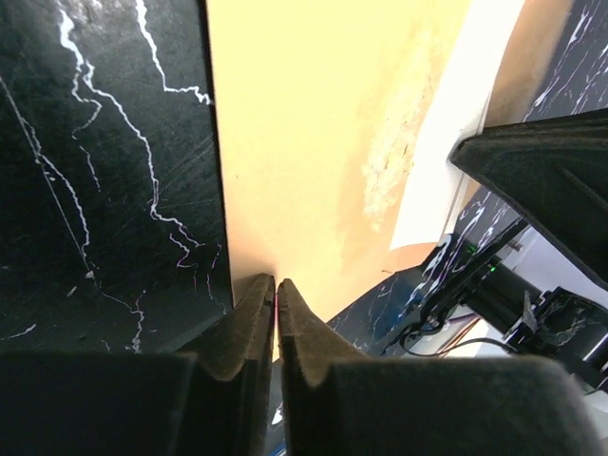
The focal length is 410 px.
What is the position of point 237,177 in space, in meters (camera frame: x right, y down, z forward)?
(-0.017, -0.013, 0.105)

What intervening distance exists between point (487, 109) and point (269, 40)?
14.2 cm

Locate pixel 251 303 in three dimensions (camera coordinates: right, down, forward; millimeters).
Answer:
(-14, 20, 110)

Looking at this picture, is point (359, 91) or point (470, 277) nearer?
point (359, 91)

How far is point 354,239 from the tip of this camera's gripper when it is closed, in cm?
4.8

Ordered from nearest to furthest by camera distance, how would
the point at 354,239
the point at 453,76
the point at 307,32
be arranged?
1. the point at 307,32
2. the point at 453,76
3. the point at 354,239

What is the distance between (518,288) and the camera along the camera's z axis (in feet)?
1.432

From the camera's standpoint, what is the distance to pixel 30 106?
6.2 centimetres

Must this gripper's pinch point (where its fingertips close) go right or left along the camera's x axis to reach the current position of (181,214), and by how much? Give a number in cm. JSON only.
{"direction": "left", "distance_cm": 1.9}

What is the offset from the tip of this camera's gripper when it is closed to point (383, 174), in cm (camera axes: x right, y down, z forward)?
(4.2, -4.0, 1.3)

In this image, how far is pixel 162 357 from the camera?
33 mm

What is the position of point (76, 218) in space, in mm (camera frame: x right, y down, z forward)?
(-46, -2, 80)

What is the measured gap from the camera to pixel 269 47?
0.288ft

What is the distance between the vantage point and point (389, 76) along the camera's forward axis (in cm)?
12.4

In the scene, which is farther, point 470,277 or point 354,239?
point 470,277

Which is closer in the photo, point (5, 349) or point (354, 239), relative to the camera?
point (5, 349)

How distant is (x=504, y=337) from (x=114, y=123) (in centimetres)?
44.7

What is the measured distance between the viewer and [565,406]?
3.3 cm

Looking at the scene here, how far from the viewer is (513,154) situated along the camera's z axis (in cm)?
16.6

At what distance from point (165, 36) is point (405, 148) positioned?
0.355 ft

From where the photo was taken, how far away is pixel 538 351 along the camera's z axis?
0.401 m

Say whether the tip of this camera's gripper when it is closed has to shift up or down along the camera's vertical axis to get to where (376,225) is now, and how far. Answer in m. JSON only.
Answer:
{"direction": "up", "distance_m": 0.020}

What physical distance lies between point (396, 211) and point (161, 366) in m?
0.173

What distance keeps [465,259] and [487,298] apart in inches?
3.10

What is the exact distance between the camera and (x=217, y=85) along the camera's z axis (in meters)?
0.084

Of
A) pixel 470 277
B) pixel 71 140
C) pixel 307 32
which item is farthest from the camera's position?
pixel 470 277

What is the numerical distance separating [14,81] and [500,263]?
474mm
